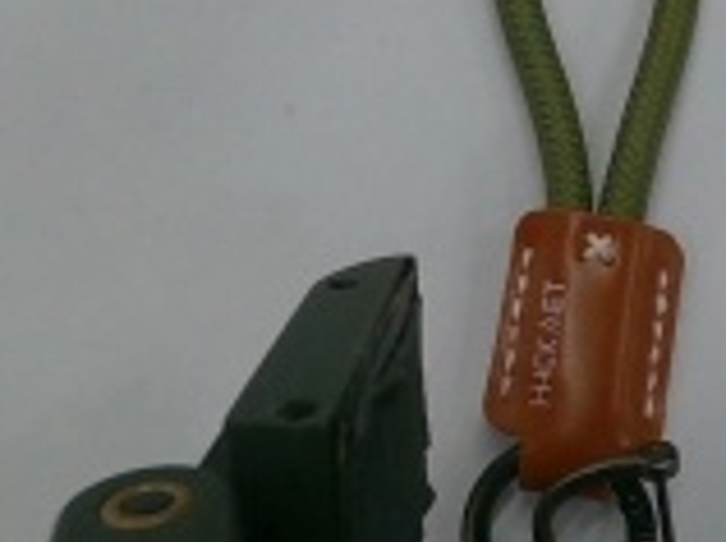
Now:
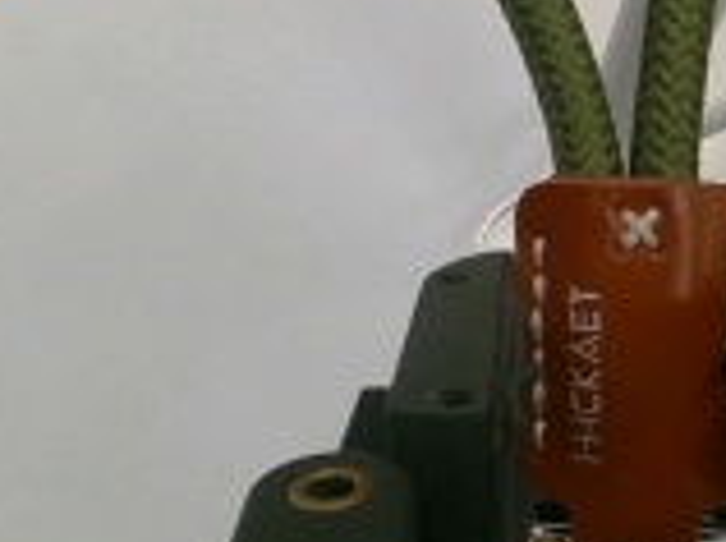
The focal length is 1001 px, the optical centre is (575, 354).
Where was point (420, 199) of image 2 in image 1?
out of view
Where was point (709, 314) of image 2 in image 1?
moved
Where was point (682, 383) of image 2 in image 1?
moved
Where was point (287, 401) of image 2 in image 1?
out of view
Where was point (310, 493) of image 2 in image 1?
on the gripper
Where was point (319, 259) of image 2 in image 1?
out of view
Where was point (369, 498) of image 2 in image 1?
on the gripper
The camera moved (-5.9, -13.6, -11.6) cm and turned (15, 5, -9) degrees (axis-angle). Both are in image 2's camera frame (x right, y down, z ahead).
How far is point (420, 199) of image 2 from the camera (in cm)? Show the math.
Same point in image 1: out of view, so can't triangulate
Depth by eye ≈ 32.7 cm
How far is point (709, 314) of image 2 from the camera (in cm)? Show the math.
Same point in image 1: it moved, so can't triangulate
Depth by eye ≈ 9.7 cm
